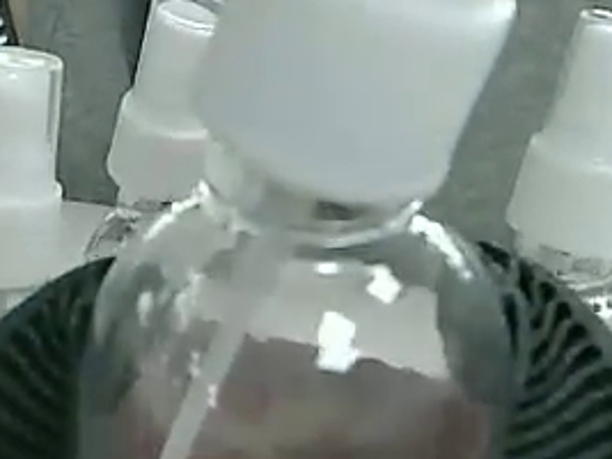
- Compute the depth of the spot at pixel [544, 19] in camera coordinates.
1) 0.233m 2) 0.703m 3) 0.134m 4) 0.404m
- 4
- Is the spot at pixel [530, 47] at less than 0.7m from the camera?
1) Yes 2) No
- 1
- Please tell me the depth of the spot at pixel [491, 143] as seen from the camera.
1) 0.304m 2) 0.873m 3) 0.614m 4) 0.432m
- 4
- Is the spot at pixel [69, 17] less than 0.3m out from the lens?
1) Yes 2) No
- 2
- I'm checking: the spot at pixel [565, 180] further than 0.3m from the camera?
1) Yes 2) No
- 2
